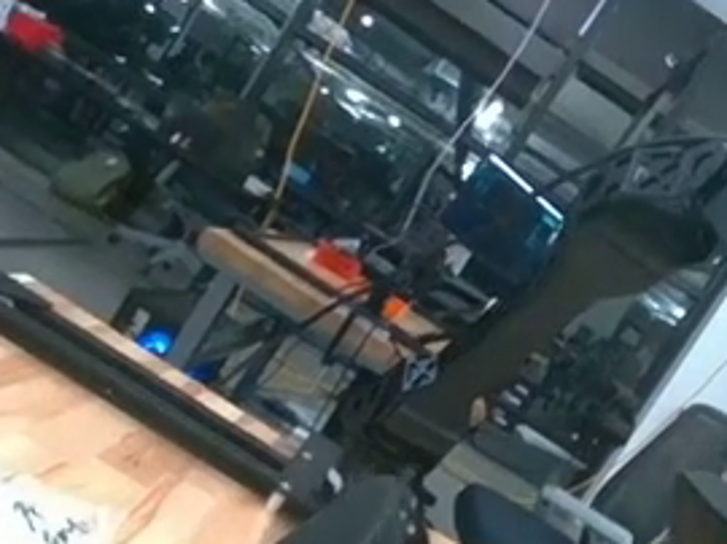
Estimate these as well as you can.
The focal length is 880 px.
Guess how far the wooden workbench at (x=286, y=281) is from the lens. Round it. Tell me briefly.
I'd estimate 2.02m.
